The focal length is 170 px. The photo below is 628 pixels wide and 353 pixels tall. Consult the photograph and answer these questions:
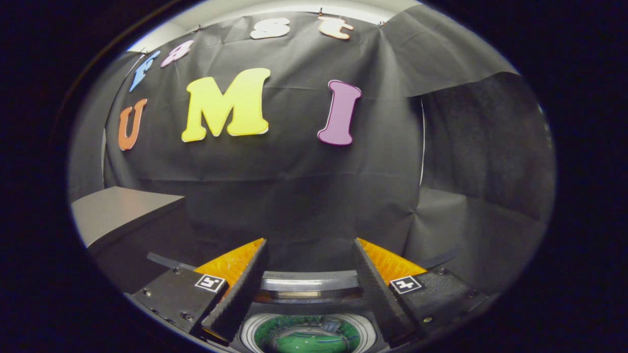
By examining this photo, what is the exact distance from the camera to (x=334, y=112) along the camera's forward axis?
57.1cm

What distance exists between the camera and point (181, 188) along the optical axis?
0.513m

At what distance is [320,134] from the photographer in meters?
0.580

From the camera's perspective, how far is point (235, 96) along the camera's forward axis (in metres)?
0.475

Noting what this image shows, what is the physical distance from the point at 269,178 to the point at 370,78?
2.097ft

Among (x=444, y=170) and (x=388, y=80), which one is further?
(x=388, y=80)

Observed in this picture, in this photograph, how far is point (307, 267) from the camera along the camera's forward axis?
0.689 m

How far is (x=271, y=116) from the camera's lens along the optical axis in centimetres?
52.7

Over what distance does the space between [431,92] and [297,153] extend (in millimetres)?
568

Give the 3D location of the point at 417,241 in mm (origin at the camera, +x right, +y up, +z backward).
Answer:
(427, -305, -528)

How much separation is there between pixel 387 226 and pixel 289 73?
811mm

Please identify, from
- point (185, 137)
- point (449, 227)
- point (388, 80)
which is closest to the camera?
point (449, 227)

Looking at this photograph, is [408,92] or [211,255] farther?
[211,255]

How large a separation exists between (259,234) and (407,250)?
64.0 centimetres

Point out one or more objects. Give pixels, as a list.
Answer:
- pale ceiling strip (269,2)
- curved grey band (310,282)
- washing machine (310,320)

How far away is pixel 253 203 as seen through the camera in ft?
1.926

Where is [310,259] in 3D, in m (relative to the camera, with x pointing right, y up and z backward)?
(-0.018, -0.444, -0.680)

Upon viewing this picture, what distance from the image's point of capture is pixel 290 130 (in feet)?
1.821
